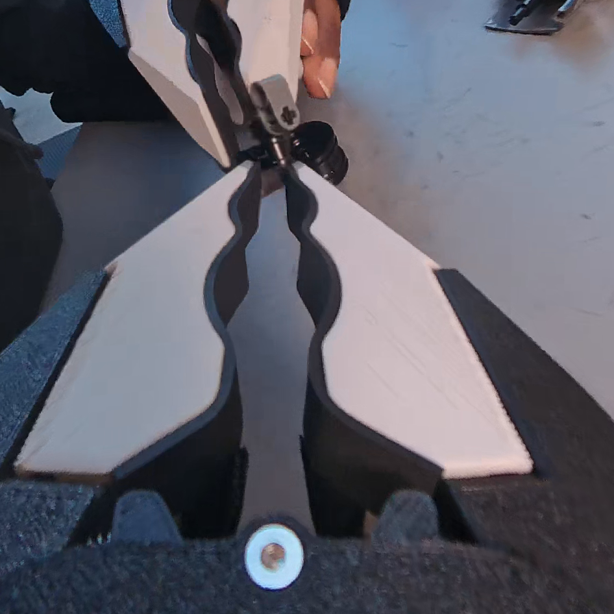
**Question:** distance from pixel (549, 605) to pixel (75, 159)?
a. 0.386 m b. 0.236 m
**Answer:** a.

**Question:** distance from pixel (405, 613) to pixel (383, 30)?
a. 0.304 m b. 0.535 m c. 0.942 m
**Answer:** a.

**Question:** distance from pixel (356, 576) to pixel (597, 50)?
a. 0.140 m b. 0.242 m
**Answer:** b.

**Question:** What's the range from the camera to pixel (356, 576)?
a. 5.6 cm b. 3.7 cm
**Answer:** a.

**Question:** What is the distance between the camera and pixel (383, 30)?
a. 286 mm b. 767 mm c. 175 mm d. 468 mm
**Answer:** a.

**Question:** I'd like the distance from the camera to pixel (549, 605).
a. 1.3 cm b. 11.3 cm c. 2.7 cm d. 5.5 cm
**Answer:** d.

